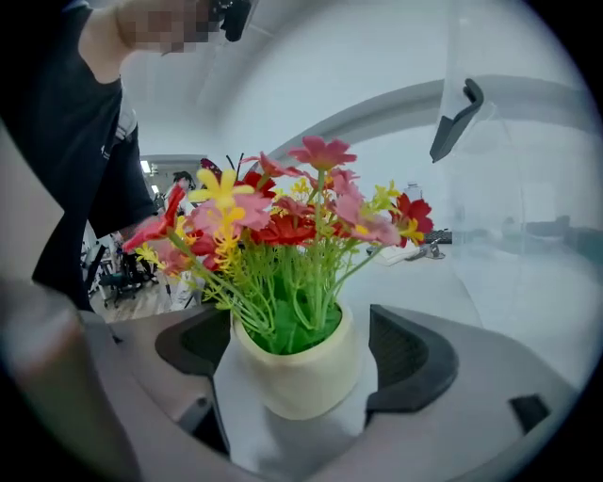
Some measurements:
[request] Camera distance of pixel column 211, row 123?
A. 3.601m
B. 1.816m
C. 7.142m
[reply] B
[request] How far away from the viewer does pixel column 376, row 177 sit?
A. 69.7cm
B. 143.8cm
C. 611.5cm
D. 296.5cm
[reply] A
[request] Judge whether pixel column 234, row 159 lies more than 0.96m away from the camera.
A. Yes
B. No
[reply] A
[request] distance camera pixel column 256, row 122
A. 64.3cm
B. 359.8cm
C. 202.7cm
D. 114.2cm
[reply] D
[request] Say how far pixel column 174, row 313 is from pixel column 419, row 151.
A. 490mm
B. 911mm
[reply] B
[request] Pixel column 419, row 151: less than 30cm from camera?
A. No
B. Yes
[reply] A
